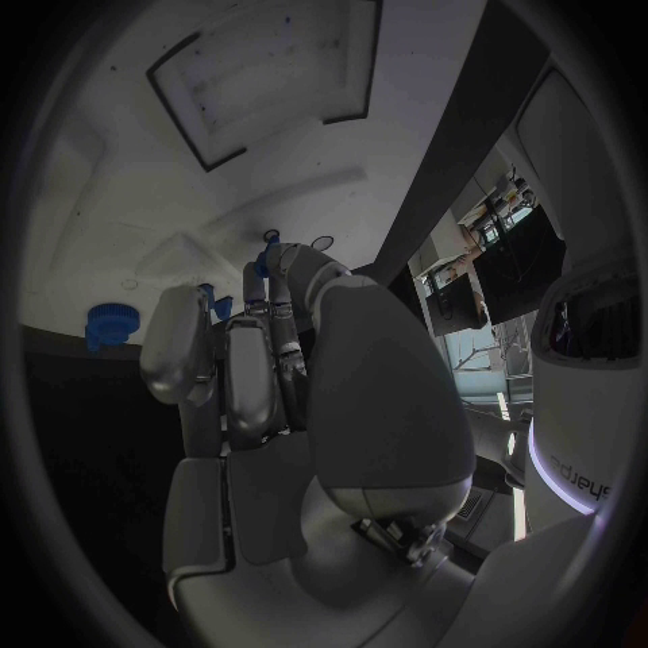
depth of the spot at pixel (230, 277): 0.156 metres.
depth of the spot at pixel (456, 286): 1.229 metres.
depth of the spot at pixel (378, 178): 0.113 metres.
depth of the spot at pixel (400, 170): 0.109 metres.
